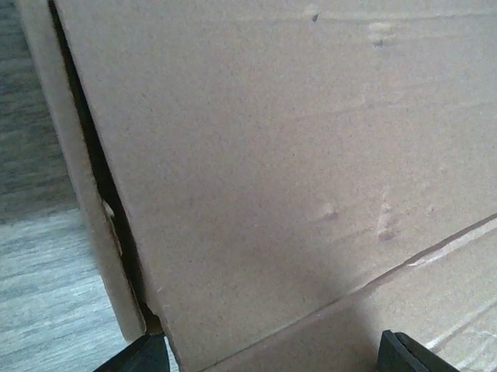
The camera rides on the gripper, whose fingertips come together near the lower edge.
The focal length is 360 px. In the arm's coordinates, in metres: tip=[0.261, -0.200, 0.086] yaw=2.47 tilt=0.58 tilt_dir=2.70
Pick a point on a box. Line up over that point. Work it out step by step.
Box: at (306, 179)
Spot straight below the gripper: (273, 354)
Offset right in the image ≈ 0.015 m
Offset up in the image ≈ 0.044 m
Image right, in the arm's axes = (cos(yaw), sin(yaw)) = (cos(2.47), sin(2.47)) = (-0.783, 0.622)
Image up, in the arm's axes = (-sin(yaw), cos(yaw)) = (-0.622, -0.783)
Move = offset right · image right + offset up · image up = 0.015 · (-0.783, 0.622) + 0.044 · (-0.622, -0.783) = (-0.039, -0.025) m
Target = tip + move = (0.261, -0.200) + (-0.039, -0.025) = (0.222, -0.225) m
Length of the move = √((-0.039)² + (-0.025)²) = 0.046 m
Already lined up (within 0.02 m)? 0.046 ≥ 0.02, so no
